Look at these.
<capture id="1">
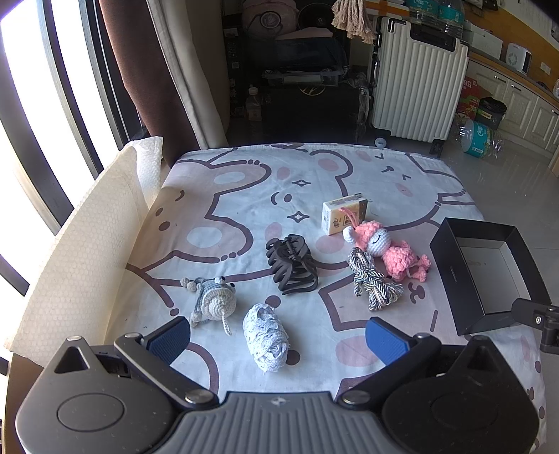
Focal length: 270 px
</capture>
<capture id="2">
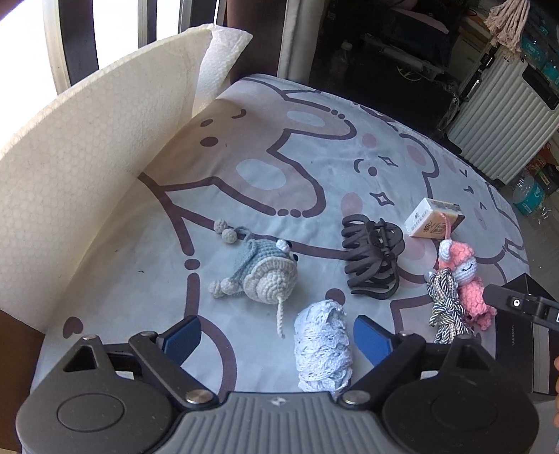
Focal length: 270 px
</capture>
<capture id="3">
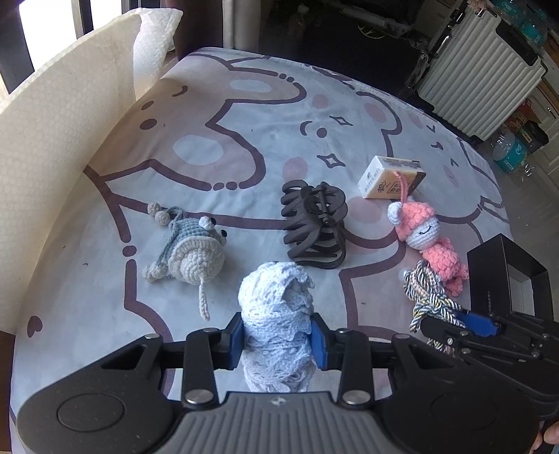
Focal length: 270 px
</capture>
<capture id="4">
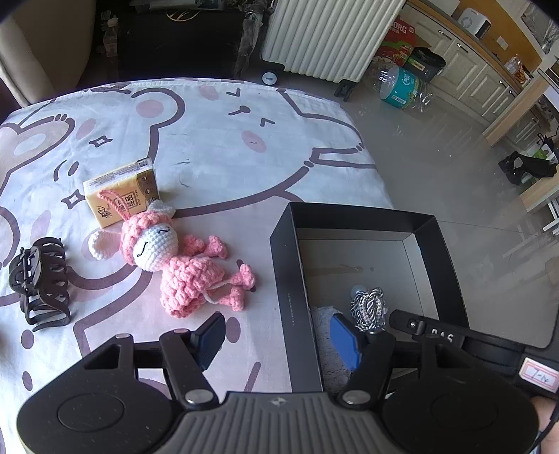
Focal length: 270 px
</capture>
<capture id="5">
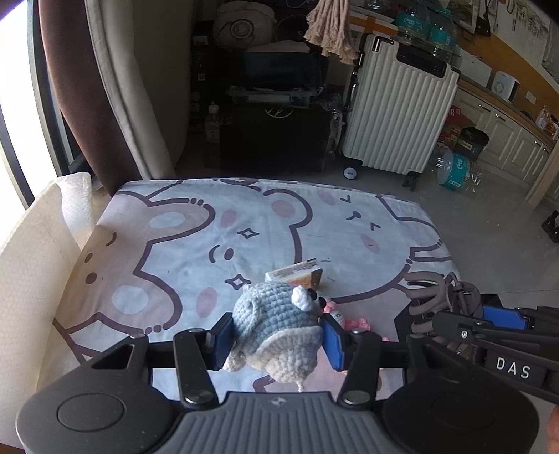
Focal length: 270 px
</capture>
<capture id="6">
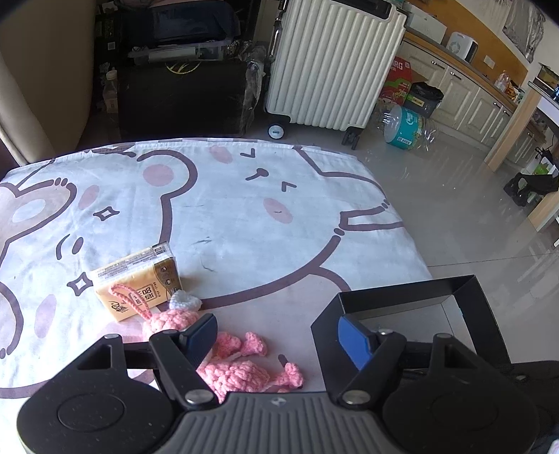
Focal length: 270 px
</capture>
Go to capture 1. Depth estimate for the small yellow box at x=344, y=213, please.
41.7 cm
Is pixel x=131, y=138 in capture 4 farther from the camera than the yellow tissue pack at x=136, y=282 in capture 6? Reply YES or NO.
YES
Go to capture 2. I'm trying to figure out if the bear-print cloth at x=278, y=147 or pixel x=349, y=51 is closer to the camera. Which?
the bear-print cloth at x=278, y=147
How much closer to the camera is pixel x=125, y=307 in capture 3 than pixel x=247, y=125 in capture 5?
57.0 cm
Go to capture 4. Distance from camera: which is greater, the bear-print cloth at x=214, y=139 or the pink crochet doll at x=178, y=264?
the bear-print cloth
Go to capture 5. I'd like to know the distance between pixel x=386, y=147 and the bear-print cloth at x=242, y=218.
67.3 cm
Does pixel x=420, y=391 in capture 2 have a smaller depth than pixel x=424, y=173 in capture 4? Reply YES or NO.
YES
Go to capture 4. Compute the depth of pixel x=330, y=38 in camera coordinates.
66.1 cm
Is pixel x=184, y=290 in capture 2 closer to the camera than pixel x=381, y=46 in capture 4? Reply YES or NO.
YES
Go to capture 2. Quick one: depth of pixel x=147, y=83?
22.9 cm
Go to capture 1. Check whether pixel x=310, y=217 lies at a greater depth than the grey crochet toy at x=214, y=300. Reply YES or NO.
YES
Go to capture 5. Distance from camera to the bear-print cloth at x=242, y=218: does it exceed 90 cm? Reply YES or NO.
NO
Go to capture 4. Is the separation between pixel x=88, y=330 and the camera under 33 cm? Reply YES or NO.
YES
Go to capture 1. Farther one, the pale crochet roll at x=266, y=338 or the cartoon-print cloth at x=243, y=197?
the cartoon-print cloth
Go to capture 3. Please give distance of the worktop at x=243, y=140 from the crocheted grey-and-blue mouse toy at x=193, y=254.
18.6 cm
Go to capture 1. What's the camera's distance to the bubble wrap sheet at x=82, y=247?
30.1 cm
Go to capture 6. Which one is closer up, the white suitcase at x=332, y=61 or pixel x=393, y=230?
pixel x=393, y=230
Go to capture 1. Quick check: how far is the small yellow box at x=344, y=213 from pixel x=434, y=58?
80.9 cm
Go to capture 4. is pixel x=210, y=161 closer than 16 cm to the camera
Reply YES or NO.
NO
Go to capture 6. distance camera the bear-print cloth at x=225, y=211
32.7 cm
